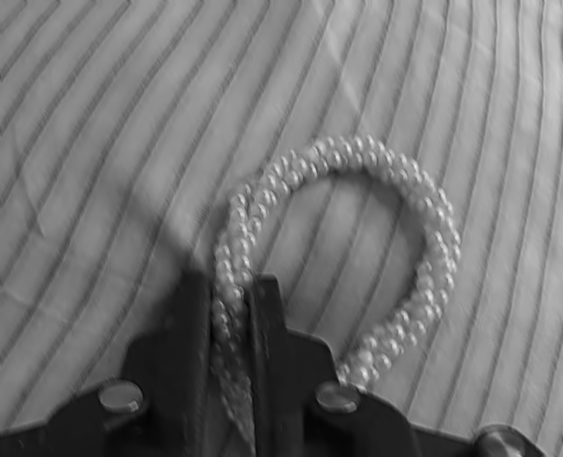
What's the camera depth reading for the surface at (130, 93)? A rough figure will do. Around 130 mm.
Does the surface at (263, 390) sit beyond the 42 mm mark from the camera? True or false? True.
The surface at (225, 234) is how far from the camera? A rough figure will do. Around 122 mm.
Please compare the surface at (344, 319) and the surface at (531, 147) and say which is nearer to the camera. The surface at (344, 319).
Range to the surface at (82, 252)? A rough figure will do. Around 116 mm.
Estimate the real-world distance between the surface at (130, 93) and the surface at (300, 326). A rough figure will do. Around 71 mm.
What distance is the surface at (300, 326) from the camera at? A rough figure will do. Around 120 mm.
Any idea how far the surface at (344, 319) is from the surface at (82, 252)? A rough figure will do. Around 61 mm.
